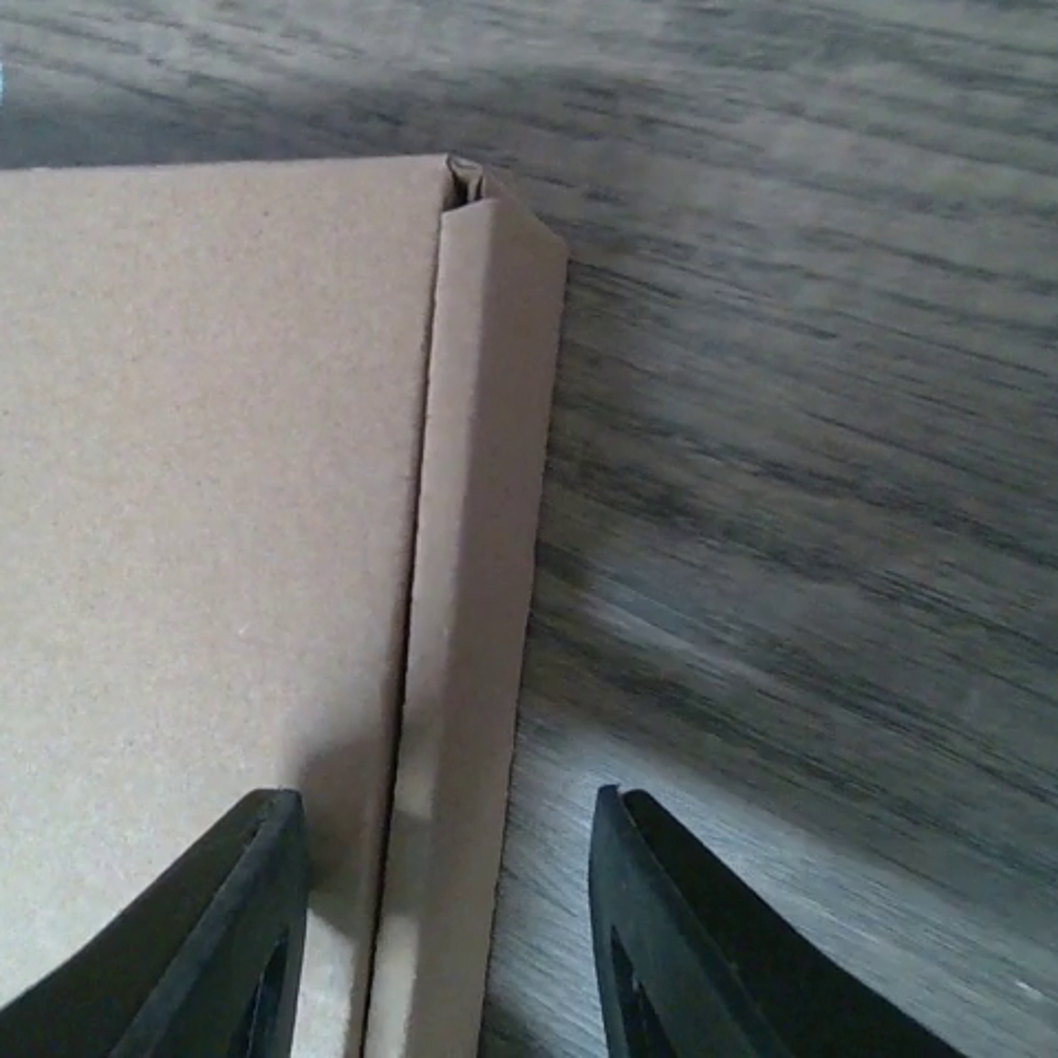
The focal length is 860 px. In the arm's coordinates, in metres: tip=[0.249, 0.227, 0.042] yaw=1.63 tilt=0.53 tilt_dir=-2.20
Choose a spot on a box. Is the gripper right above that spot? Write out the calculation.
Box: at (142, 468)
Where the gripper would land: (450, 837)
Error right in the image ≈ -0.042 m
Error up in the image ≈ 0.041 m
Image right, in the arm's axes = (cos(yaw), sin(yaw)) = (cos(1.63), sin(1.63)) = (-0.059, 0.998)
Image up, in the arm's axes = (-sin(yaw), cos(yaw)) = (-0.998, -0.059)
Move = error right * image right + error up * image up = -0.042 * (-0.059, 0.998) + 0.041 * (-0.998, -0.059) = (-0.038, -0.044) m
Target = tip + move = (0.249, 0.227) + (-0.038, -0.044) = (0.211, 0.183) m
Length of the move = sqrt((-0.038)^2 + (-0.044)^2) = 0.058 m
Lined up (within 0.02 m)? 0.058 >= 0.02, so no
